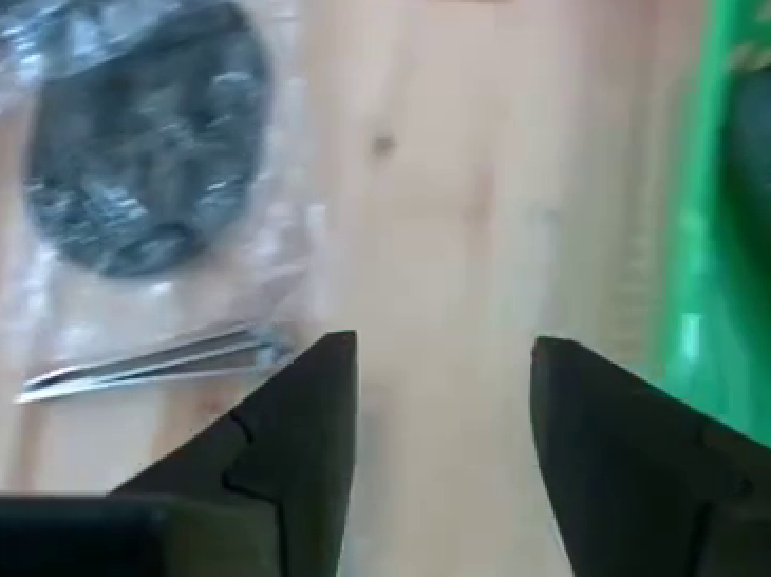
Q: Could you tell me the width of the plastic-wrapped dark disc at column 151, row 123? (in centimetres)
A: 8.9
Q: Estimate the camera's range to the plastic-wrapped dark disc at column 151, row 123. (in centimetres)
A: 20.7
